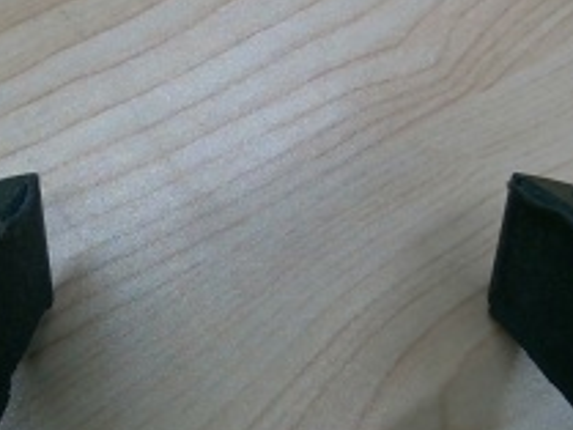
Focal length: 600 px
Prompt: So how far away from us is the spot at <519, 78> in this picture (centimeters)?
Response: 12.7cm

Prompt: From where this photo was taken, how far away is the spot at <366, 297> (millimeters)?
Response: 103mm

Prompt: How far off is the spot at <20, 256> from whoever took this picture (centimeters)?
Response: 7.8cm

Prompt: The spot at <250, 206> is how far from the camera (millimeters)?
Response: 108mm

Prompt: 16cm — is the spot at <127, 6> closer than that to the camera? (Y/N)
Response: Y

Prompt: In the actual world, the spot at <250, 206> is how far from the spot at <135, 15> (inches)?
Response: 2.0in

